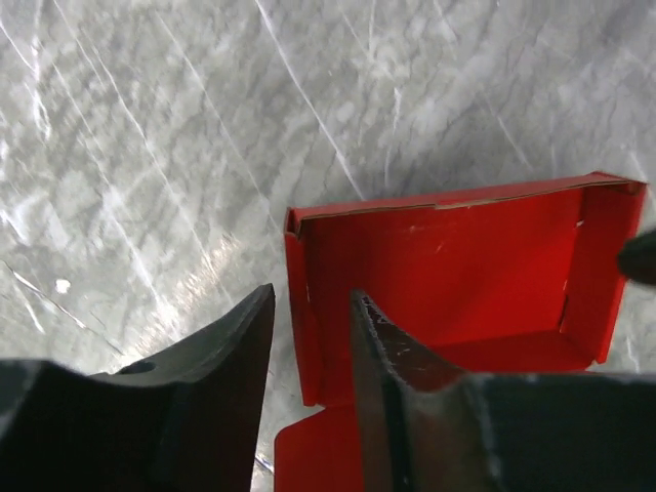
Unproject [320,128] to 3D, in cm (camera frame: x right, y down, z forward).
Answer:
(-0.3, -5.5, 18.5)

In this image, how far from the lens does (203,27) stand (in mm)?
180

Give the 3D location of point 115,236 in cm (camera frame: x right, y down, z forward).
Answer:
(-9.6, -0.6, 18.1)

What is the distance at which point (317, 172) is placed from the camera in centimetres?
18.5

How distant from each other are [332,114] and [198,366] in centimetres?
14.0

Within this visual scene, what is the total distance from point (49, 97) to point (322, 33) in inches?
4.95

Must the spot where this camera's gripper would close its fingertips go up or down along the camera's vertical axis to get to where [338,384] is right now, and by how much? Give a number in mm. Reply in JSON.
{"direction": "down", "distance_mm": 43}

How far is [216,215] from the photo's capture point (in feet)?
0.602

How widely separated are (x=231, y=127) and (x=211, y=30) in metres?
0.045

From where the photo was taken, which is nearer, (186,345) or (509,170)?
(186,345)

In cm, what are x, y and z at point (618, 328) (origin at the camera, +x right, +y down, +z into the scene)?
(14.5, 4.0, 19.7)

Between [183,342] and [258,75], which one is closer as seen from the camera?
[183,342]

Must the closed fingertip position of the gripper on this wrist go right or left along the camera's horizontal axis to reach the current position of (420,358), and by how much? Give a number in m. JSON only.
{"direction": "right", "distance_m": 0.025}

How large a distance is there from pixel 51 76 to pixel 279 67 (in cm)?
10.1

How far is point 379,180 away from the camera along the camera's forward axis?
0.614 feet

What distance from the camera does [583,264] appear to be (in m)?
0.174

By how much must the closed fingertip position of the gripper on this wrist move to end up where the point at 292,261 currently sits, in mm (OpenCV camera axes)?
(-7, -12, 8)

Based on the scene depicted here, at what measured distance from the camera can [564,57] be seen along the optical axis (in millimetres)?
190

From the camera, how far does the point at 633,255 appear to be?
8.2cm

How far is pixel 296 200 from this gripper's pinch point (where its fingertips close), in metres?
0.054

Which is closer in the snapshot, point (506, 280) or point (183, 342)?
point (183, 342)

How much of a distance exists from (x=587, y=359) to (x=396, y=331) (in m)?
0.127

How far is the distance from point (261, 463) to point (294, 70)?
0.607 feet

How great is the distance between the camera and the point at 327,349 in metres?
0.187

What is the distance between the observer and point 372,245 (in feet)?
0.579
